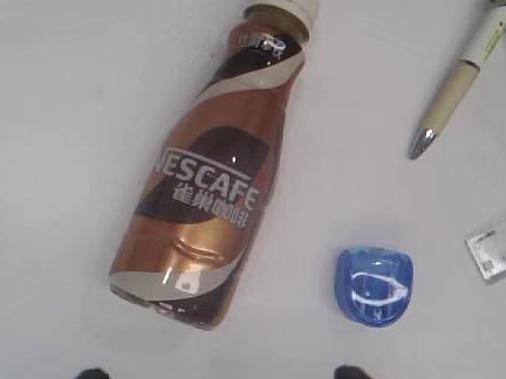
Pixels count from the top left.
[request] Do you know how wide the blue pencil sharpener near (x=373, y=276) is?
[reply] about 1.5 inches
[request] Depth to the blue pencil sharpener near (x=373, y=276), please.
[reply] about 11.5 inches
